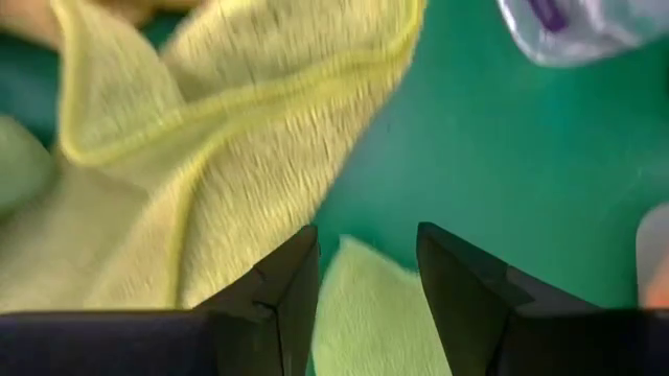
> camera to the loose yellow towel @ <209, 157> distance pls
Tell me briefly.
I'd estimate 11.4 cm.
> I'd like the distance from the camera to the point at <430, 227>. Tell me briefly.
The point at <430, 227> sits about 10.2 cm away.
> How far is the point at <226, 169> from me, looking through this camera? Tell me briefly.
11.6 cm or so.
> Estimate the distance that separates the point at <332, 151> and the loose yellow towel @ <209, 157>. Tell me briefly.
~4.2 cm
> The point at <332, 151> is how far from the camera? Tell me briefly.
12.2 cm from the camera.
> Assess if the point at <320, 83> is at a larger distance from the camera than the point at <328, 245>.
No.
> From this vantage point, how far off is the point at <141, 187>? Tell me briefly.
Somewhere near 11.7 cm.
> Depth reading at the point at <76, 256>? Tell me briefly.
It's roughly 12.2 cm from the lens.
